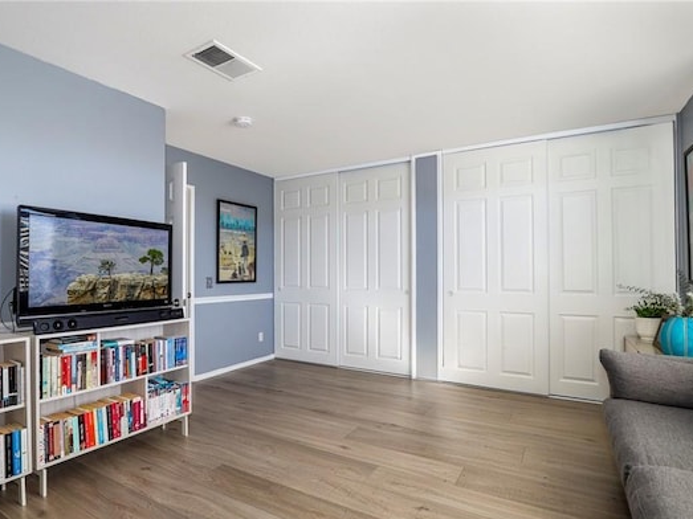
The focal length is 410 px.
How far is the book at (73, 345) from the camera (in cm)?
227.5
